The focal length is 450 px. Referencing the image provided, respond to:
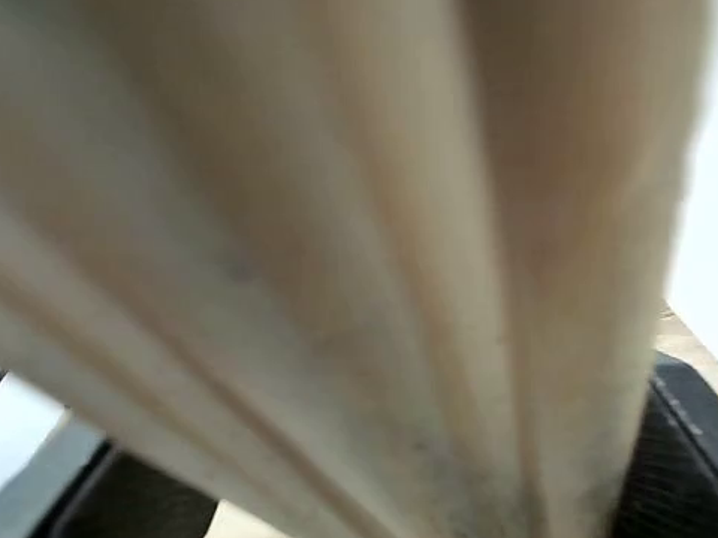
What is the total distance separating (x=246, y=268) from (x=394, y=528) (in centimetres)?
4.0

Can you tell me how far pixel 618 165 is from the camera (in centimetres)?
4.2

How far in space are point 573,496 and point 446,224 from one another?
0.139ft

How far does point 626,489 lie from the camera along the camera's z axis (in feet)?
0.20

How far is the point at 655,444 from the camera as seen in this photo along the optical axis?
0.185 feet

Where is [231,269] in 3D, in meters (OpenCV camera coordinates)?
(-0.012, 0.000, 0.045)

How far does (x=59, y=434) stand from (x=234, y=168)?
0.05 meters

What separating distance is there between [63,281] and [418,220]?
3.5 cm

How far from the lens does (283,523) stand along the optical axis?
0.184ft

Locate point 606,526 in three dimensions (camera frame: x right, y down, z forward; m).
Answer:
(0.039, 0.041, 0.065)

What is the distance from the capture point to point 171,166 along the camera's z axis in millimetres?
40

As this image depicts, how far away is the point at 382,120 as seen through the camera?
0.134 ft

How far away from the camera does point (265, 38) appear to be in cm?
4.4

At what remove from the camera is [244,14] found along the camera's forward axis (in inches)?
1.85

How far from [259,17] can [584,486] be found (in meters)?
0.07

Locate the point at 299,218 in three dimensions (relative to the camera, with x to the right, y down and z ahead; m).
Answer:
(-0.005, -0.005, 0.044)

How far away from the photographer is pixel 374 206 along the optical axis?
4.3 centimetres

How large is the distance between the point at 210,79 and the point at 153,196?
0.01 m
